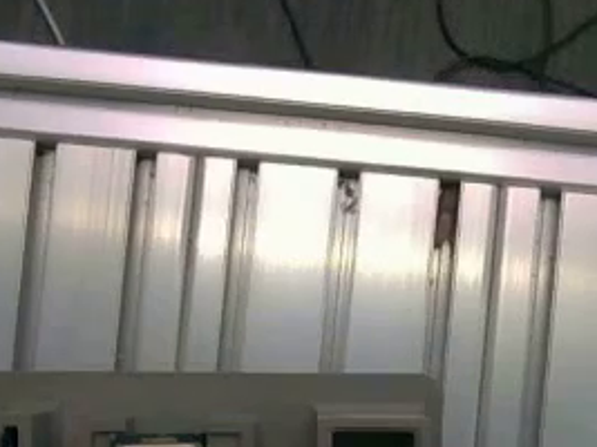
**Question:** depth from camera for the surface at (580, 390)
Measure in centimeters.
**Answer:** About 33.9 cm.

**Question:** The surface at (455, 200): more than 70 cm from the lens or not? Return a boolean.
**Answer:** False

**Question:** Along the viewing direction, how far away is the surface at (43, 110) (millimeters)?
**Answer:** About 362 mm.

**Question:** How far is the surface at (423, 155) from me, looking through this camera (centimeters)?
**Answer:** About 35.3 cm.

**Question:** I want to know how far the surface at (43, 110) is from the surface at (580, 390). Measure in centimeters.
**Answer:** About 23.8 cm.

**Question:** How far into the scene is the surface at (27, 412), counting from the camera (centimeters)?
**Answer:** About 31.9 cm.

